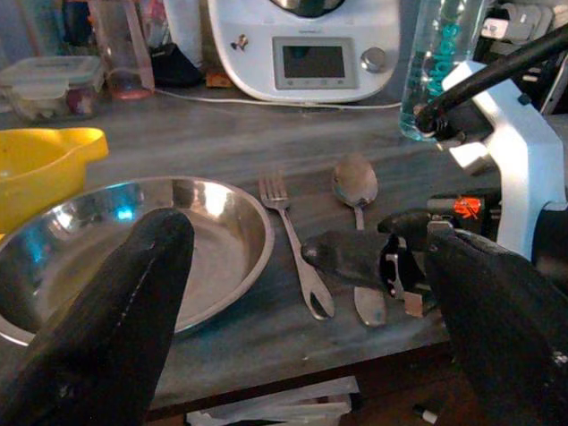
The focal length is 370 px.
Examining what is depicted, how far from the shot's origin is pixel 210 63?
0.675 m

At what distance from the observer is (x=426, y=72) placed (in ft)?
1.313

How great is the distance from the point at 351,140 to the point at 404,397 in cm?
73.6

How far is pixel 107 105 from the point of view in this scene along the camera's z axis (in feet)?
1.785

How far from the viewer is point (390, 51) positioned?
54.2 cm

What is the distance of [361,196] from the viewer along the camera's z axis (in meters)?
0.318

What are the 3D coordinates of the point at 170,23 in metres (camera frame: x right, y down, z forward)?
(-0.196, -0.328, 0.622)

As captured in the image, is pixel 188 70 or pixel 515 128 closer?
pixel 515 128

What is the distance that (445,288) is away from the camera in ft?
0.296

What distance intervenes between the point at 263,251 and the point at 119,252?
0.140 metres

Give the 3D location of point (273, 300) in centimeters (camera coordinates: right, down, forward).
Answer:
(-0.6, 5.2, 21.8)

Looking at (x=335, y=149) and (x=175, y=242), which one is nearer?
(x=175, y=242)

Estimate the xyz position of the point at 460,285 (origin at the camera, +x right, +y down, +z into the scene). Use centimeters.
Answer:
(4.1, 1.7, 8.3)

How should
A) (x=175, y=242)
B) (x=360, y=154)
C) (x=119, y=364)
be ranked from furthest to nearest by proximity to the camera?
1. (x=360, y=154)
2. (x=175, y=242)
3. (x=119, y=364)

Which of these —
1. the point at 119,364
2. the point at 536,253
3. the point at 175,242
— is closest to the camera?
the point at 119,364

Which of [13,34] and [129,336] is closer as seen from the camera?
[129,336]

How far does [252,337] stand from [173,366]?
4.2cm

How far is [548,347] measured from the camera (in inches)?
2.27

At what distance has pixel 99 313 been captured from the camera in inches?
2.40

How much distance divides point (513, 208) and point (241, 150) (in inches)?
12.16

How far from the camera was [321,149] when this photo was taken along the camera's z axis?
417 millimetres

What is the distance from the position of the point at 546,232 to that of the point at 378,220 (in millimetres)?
159

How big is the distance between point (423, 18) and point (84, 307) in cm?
44.0
